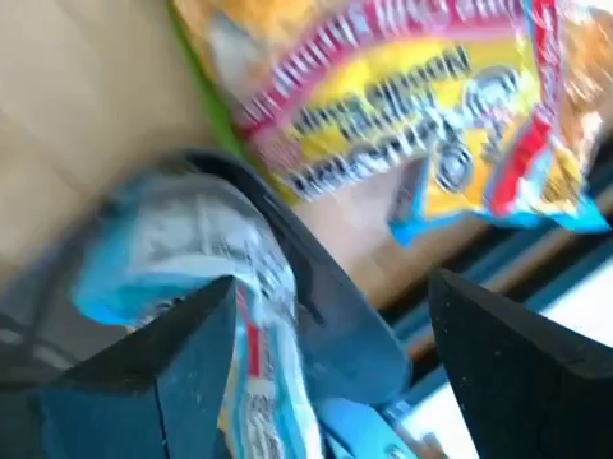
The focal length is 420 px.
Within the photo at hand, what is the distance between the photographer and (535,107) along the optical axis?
7.43 inches

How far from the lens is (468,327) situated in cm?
8.5

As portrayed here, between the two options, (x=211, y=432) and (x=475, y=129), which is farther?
(x=475, y=129)

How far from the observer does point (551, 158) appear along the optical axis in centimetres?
20.2

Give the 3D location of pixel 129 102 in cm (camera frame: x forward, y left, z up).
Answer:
(17.5, 7.6, 5.5)

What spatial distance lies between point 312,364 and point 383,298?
0.189ft

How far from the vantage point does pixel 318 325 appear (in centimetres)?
23.4

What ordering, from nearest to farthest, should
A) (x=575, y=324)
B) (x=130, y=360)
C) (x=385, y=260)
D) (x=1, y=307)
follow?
(x=130, y=360), (x=1, y=307), (x=385, y=260), (x=575, y=324)

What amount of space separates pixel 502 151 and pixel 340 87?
0.283 feet

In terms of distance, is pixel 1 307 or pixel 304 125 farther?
pixel 1 307

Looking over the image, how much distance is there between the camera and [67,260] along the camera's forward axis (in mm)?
191

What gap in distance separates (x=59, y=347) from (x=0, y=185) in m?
0.086

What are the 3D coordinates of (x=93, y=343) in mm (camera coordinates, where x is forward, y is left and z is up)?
(209, 110, -59)

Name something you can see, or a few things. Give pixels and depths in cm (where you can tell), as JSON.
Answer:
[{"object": "yellow-green packet", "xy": [391, 102], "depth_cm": 16.1}, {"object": "light-blue Maruchan packet", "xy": [206, 273]}]

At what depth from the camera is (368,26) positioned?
5.90 inches

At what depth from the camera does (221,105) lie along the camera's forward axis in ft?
0.558

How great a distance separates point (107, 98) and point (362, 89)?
0.106 metres

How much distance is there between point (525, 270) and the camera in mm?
267
